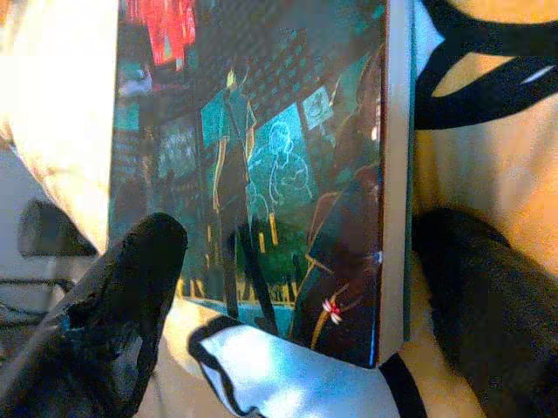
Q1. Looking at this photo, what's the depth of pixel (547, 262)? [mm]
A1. ~77 millimetres.

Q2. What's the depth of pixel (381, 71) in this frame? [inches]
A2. ~2.8 inches.

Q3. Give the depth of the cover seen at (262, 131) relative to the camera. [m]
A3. ~0.100 metres.

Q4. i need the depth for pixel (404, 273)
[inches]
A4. ~3.0 inches.

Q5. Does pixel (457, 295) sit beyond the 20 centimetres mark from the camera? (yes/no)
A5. No.

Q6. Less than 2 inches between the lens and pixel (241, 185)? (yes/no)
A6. No.

